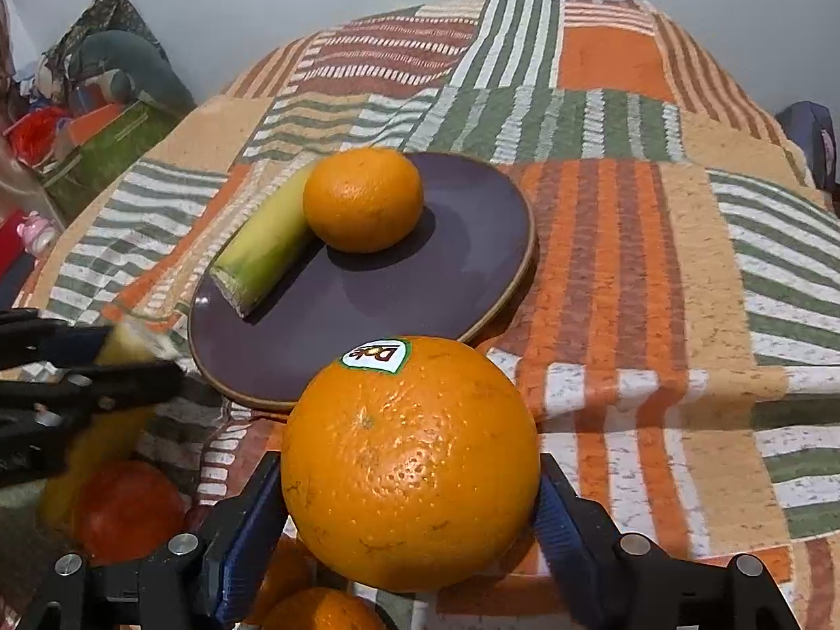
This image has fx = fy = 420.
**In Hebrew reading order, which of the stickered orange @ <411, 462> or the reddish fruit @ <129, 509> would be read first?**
The stickered orange.

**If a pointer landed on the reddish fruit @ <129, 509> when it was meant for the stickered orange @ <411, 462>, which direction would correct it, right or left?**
Right.

